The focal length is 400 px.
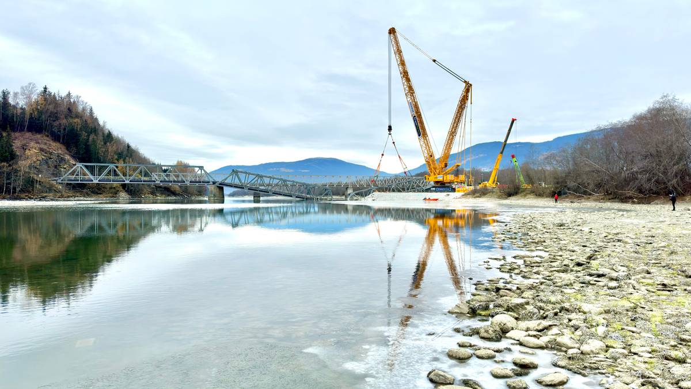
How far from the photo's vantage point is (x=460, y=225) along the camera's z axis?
28.7 meters

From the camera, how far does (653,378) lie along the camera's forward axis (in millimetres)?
4664

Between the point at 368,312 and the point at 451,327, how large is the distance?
5.73 feet

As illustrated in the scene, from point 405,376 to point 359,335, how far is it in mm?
1653

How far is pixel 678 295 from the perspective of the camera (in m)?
8.19

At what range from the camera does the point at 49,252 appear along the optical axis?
1636 cm

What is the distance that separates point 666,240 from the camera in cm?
1520

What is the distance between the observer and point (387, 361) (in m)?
5.75

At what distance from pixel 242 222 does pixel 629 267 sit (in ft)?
93.9

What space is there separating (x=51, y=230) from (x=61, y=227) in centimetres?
245

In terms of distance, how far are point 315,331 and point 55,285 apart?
25.9 ft

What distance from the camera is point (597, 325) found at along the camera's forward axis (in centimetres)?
664

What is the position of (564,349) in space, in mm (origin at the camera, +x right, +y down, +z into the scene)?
(3188, 2259, 5805)

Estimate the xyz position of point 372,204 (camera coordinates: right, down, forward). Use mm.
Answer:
(5114, 1980, 76000)

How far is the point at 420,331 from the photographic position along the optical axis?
6.98m

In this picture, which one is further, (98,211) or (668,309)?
(98,211)

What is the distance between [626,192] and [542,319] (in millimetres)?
54995

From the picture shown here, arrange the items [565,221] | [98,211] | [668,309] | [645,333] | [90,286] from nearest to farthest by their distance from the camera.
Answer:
[645,333], [668,309], [90,286], [565,221], [98,211]

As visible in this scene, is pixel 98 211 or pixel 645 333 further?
pixel 98 211

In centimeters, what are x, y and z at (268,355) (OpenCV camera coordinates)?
(-116, 241, 597)

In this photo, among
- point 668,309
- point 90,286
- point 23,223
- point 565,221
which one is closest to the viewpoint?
point 668,309

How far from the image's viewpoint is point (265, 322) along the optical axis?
7.54m

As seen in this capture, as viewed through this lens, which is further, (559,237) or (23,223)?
(23,223)
